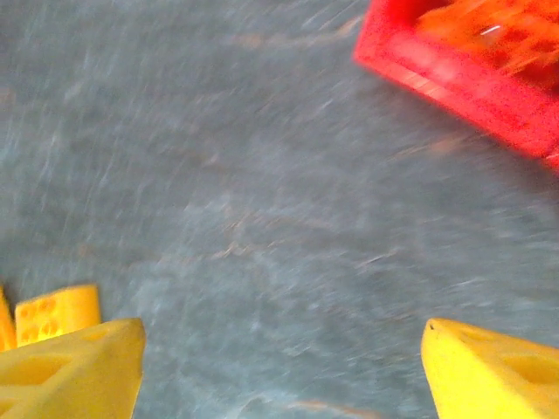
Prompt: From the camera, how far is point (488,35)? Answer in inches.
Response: 8 inches.

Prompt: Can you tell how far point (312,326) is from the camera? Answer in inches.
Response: 8 inches.

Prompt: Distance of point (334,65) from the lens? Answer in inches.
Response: 10 inches.

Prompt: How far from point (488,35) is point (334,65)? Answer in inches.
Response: 4 inches.

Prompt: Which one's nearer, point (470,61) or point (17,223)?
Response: Point (470,61).

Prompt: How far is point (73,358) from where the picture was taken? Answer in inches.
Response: 3 inches.

